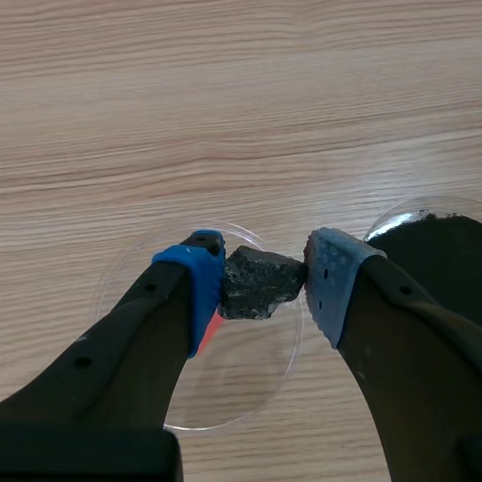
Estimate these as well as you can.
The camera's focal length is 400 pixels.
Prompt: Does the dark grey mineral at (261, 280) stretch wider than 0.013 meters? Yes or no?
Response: yes

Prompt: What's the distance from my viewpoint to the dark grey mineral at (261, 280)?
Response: Roughly 14.1 centimeters from the viewpoint.

